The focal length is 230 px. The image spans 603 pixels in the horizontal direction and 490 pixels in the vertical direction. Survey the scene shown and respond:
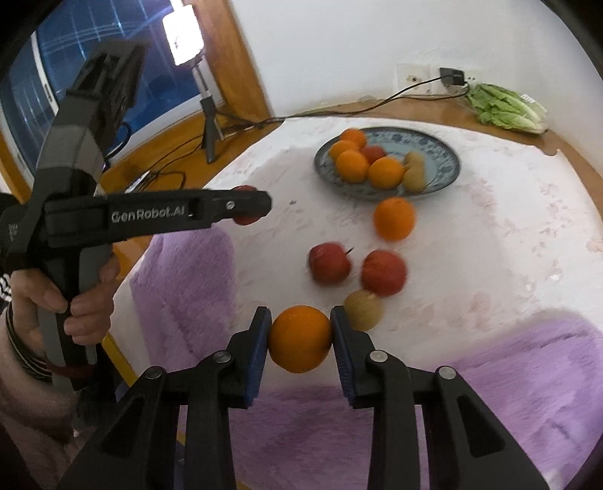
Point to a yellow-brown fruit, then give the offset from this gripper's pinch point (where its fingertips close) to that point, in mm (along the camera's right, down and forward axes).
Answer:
[364, 310], offset (36, -3, 3)

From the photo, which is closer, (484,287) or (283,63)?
(484,287)

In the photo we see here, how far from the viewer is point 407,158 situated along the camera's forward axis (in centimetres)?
21.9

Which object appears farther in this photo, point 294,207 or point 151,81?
point 151,81

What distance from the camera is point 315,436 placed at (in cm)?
8.6

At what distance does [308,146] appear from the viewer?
0.337 meters

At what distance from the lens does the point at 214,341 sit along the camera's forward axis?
0.456 feet

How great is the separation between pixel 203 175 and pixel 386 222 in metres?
0.367

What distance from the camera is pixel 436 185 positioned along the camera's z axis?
0.656 ft

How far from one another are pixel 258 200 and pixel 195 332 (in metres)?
0.104

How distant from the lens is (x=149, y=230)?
3.16 inches

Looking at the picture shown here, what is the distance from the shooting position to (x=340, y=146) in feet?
0.817

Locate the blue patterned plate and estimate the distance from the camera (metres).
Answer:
(441,158), 0.228 metres

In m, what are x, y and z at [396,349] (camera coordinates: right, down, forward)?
(0.060, 0.061, 0.131)

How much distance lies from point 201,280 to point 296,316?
122mm

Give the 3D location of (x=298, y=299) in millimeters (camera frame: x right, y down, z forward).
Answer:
(-3, 35, 173)

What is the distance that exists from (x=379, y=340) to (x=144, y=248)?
33.5 centimetres

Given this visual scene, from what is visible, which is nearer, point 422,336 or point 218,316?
point 422,336

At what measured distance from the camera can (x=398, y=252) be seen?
0.578ft
